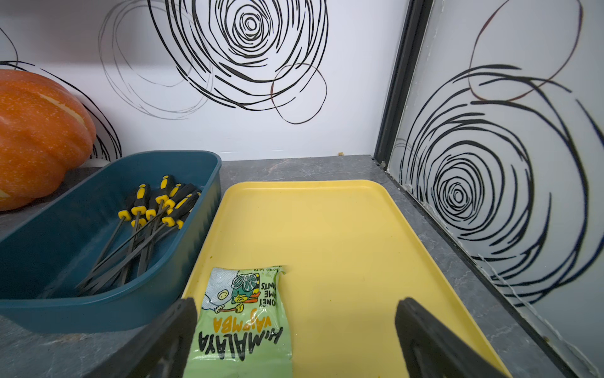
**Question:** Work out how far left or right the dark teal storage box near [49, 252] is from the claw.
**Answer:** Something like 27.3 cm left.

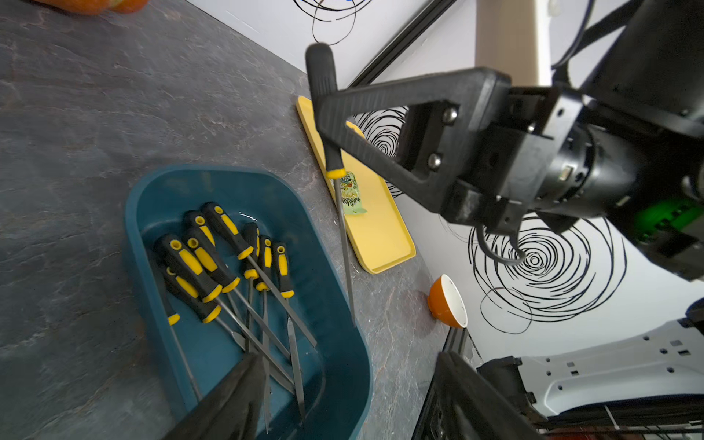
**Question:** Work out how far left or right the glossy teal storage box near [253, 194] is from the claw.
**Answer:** Something like 11.0 cm left.

